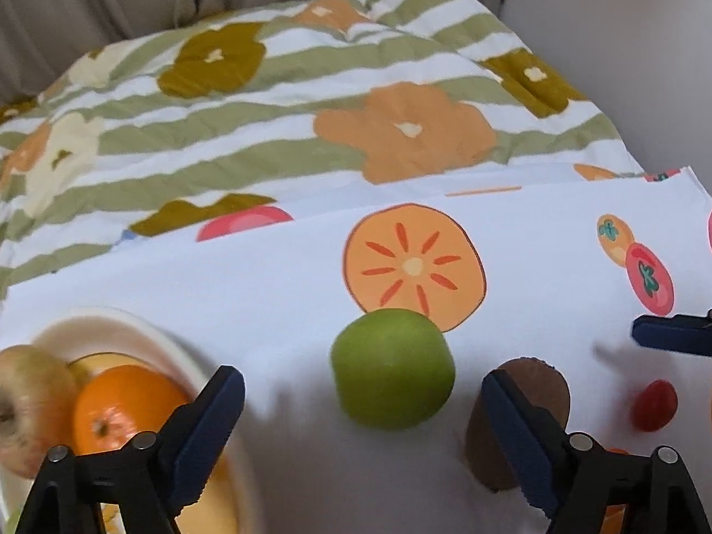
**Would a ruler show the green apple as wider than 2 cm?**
yep

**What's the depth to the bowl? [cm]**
That's 14.2 cm.

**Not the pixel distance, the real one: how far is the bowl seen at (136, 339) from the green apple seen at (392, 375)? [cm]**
~12.6 cm

